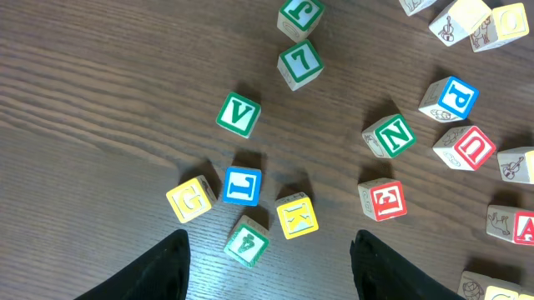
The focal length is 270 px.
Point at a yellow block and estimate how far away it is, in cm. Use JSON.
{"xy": [295, 212], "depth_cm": 23.3}
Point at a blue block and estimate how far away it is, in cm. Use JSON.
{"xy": [244, 177], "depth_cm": 23.2}
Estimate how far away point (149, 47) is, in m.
0.261
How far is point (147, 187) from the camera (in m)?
0.259
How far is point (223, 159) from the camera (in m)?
0.262
